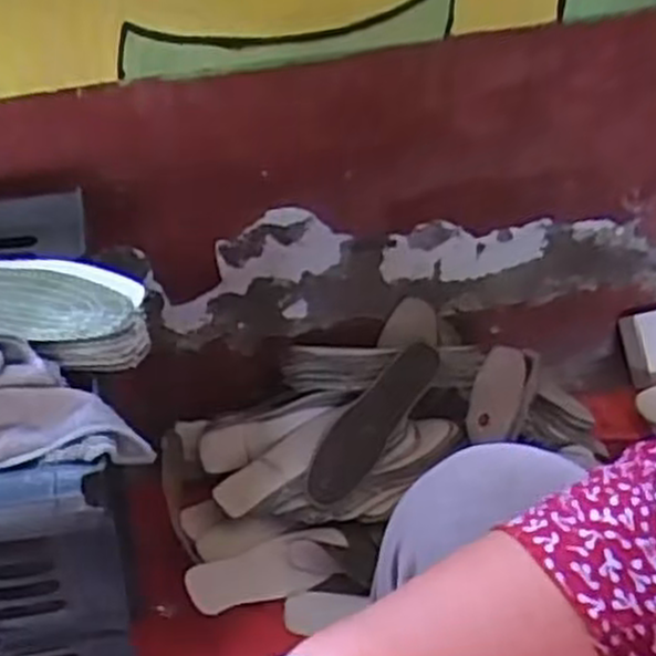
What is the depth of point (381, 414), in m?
0.995
